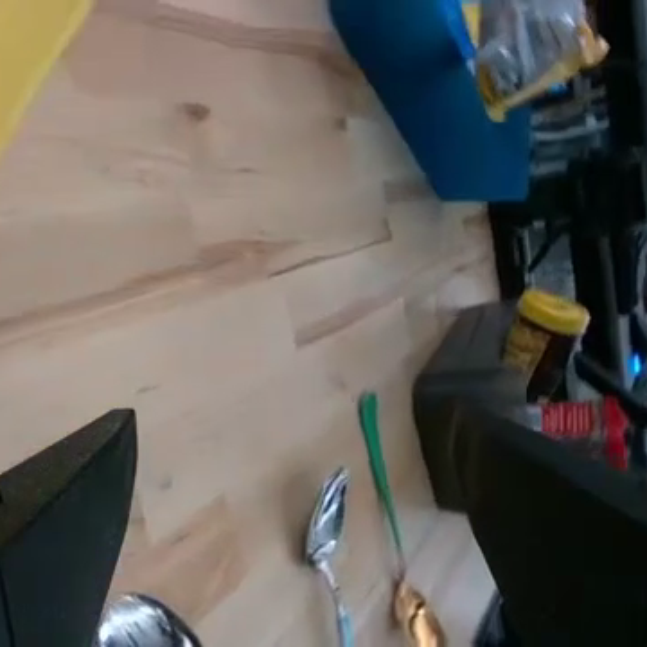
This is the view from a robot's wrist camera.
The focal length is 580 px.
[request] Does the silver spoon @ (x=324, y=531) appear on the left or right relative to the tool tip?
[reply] Right, judging by the image.
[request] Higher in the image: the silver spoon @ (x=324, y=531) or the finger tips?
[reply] The finger tips are higher in the image.
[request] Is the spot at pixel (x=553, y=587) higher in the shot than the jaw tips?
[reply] No.
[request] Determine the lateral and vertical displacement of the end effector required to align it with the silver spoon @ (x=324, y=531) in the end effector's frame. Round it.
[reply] You'd move 3 centimetres right and 15 centimetres down.
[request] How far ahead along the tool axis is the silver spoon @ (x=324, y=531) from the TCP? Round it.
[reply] The silver spoon @ (x=324, y=531) is 15 centimetres ahead.
